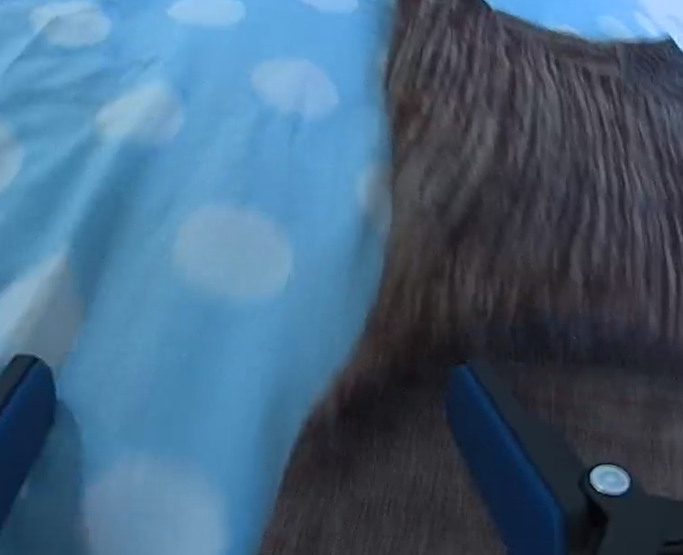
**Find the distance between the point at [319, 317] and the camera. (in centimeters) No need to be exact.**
about 14 cm

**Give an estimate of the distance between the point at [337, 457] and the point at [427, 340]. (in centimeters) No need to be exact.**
about 4 cm

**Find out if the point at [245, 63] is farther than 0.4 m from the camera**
no

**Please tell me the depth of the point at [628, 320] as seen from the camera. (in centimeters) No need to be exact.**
about 15 cm

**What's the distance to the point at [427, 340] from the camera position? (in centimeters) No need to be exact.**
about 13 cm

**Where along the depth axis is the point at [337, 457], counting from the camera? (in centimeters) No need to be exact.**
about 12 cm

